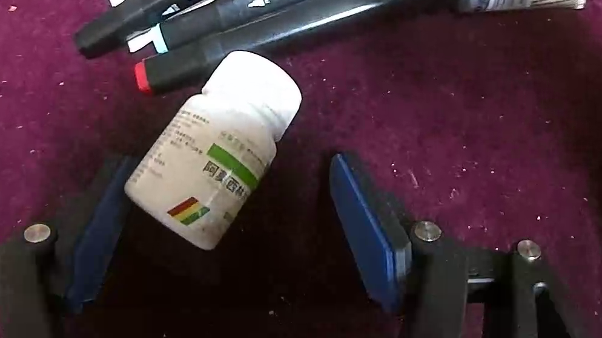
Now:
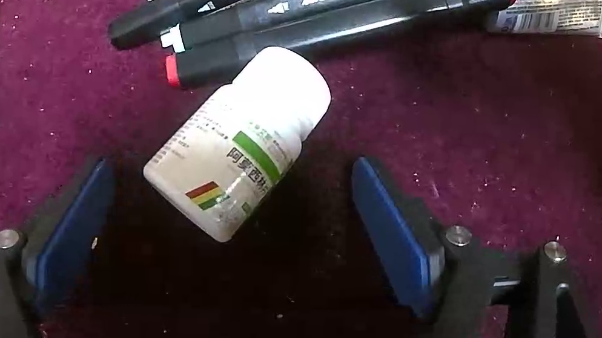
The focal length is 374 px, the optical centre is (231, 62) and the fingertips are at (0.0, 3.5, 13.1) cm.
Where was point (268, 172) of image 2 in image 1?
[245, 181]
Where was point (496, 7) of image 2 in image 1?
out of view
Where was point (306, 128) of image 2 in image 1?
[279, 130]
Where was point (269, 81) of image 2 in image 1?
[236, 88]
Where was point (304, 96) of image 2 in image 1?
[274, 100]
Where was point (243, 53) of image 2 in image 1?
[212, 55]
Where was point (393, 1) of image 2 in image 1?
out of view
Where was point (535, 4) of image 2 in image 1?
out of view
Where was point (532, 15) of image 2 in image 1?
out of view
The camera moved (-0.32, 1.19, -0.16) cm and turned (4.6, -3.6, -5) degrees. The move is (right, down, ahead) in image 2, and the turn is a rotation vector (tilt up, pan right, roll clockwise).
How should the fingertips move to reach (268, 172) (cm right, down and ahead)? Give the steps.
In image 1: (245, 181)
Lens distortion: small
Corrected for the turn = (245, 181) rotated by (-4.6, 3.6, 5) degrees = (257, 217)
Shift in y = 217 − 172 = 45 px
Pixels from centre = 217 − 62 = 155 px
Depth = (focal length × move down − pixels from centre × move ahead) ÷ shift = (374 × 1.19 − 155 × (-0.16)) ÷ 45 = (445.06 − (-24.8)) ÷ 45 = 469.86 ÷ 45 = 10.4 cm
Right of the camera ≈ 1.1 cm
Down from the camera ≈ 3.2 cm
From the fingertips = (right, down, depth) − fingertips = (1.1, 3.2, 10.4) − (0.0, 3.5, 13.1) = (1.1, -0.3, -2.7) cm
Between the fingers? yes
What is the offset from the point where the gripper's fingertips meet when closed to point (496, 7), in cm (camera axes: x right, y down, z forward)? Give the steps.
In image 1: out of view, so can't triangulate
Depth by eye ≈ 11.9 cm
Right of the camera ≈ 10.4 cm
Down from the camera ≈ -2.2 cm
From the fingertips = (right, down, depth) − fingertips = (10.4, -2.2, 11.9) − (0.0, 3.5, 13.1) = (10.4, -5.7, -1.2) cm
Between the fingers? no
